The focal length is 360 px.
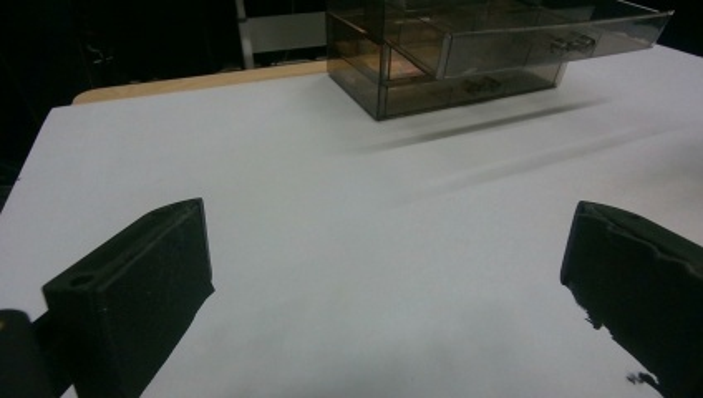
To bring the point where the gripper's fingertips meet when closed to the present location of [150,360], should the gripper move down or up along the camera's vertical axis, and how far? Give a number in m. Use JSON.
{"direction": "down", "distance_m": 0.023}

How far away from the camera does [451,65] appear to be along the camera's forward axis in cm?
24.4

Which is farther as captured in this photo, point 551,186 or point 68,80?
point 68,80

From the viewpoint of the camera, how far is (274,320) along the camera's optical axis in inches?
7.04

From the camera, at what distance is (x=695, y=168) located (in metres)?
0.29

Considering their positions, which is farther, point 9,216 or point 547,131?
point 547,131

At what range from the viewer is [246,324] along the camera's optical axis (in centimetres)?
17.7

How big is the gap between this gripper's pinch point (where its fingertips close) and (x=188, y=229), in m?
0.06

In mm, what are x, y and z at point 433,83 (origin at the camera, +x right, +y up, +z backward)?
(78, 110, -341)

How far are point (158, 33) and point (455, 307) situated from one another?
68.20 inches

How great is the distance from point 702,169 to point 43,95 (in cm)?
159.3

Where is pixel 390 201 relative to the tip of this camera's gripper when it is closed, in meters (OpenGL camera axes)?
(0.017, 0.006, -0.138)

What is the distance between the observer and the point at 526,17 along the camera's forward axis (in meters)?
0.34

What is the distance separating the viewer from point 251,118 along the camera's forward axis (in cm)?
34.5

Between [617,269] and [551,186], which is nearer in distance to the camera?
[617,269]

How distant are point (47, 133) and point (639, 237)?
1.365ft

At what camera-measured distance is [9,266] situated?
0.667ft

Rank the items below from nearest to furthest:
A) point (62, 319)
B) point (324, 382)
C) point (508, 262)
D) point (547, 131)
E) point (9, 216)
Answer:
point (62, 319) → point (324, 382) → point (508, 262) → point (9, 216) → point (547, 131)

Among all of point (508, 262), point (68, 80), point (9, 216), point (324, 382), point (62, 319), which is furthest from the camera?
point (68, 80)

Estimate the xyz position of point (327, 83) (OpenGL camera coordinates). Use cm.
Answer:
(-2.8, 13.2, -41.1)

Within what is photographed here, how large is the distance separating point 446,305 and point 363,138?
0.17 meters

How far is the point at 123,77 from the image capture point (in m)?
1.51

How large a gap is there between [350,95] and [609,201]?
0.821 feet

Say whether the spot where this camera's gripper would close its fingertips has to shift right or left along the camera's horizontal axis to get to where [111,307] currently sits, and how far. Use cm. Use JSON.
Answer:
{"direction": "left", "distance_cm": 4.8}

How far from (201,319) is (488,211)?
0.617ft

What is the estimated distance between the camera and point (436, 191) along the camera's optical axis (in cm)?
26.2

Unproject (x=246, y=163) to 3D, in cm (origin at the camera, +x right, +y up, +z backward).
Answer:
(-8.4, 2.9, -28.6)
